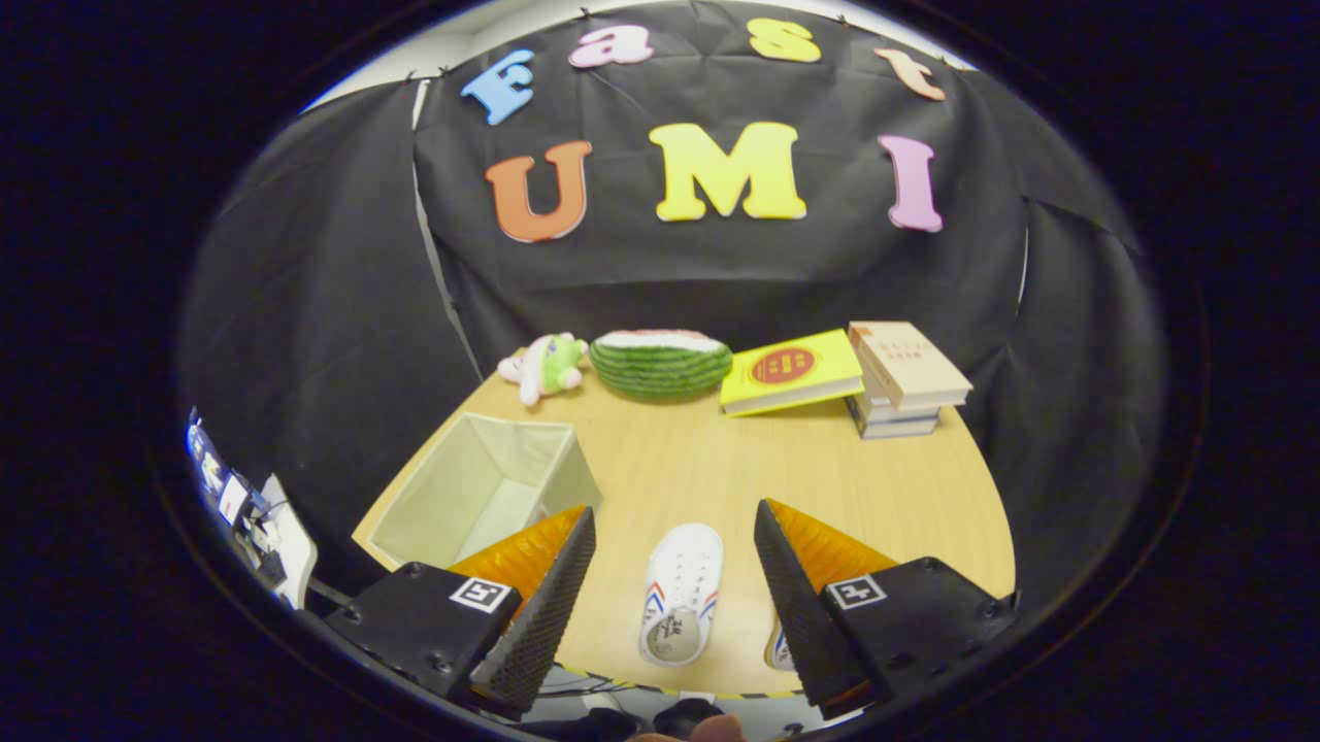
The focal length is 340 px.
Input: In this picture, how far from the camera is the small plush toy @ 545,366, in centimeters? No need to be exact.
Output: 71 cm.
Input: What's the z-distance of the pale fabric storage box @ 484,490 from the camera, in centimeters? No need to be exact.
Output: 46 cm.
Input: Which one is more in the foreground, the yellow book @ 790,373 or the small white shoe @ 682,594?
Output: The small white shoe.
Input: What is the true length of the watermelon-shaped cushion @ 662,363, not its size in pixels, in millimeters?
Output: 291 mm.
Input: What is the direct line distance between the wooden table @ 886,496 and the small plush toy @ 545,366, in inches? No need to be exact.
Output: 28 in.
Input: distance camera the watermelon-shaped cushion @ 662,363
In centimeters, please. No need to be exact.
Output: 64 cm.
